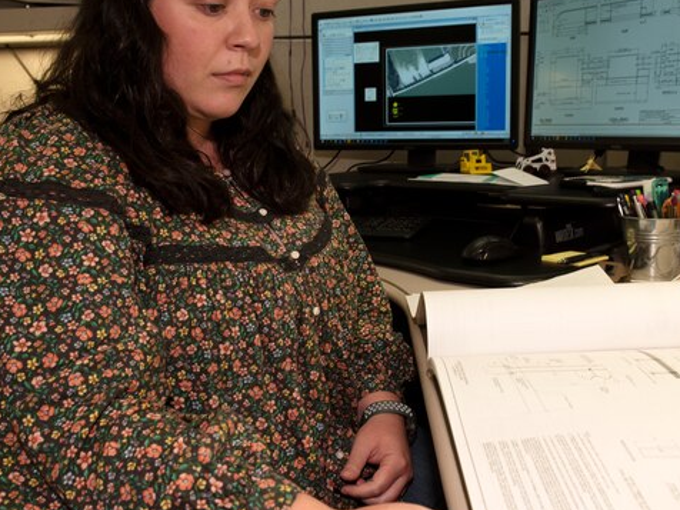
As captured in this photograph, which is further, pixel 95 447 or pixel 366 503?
pixel 366 503

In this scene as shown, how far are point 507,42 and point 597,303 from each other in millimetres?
899

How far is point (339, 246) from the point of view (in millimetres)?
985

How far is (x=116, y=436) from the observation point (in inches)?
21.5

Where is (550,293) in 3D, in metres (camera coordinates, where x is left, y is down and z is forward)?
(-0.22, 0.04, 0.77)

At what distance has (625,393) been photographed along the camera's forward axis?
1.97ft

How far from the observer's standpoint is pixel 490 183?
4.11 feet

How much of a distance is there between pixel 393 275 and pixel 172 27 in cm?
52

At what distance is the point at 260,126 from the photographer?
971 millimetres

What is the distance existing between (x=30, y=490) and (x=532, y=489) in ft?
1.25

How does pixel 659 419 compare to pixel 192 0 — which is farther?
pixel 192 0

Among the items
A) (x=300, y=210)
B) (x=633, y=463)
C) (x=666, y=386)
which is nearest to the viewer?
(x=633, y=463)

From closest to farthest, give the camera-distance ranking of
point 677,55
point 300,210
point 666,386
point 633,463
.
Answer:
point 633,463, point 666,386, point 300,210, point 677,55

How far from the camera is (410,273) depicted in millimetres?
1140

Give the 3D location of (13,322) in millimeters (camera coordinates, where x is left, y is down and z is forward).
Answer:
(250, 51, 578)

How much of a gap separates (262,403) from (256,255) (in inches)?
6.1

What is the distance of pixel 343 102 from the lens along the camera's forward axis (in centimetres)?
168

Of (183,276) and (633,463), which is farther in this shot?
(183,276)

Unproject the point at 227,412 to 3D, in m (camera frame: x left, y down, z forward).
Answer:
(0.10, 0.15, 0.70)

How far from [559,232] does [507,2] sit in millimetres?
579

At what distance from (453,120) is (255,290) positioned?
923mm

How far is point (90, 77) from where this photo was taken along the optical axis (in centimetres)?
77

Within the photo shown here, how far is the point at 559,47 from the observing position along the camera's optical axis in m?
1.41
